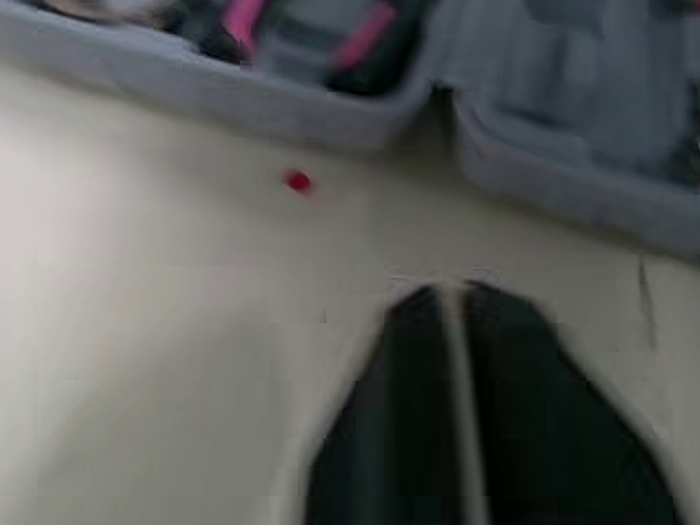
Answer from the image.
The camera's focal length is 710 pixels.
Between point 42,396 and point 630,15, what's closest to the camera?
Answer:
Point 42,396
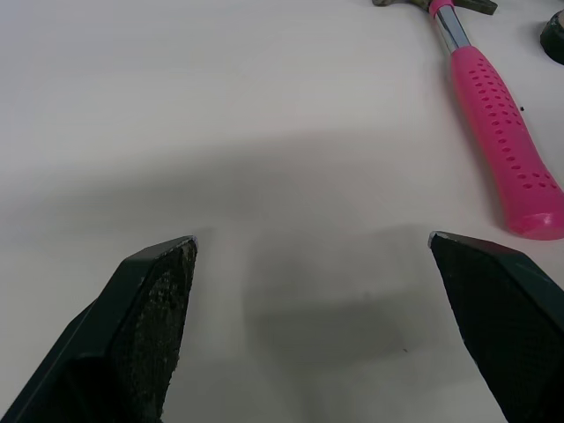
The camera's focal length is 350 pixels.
Between point 447,258 and point 442,62, what's closest to the camera?
Answer:
Point 447,258
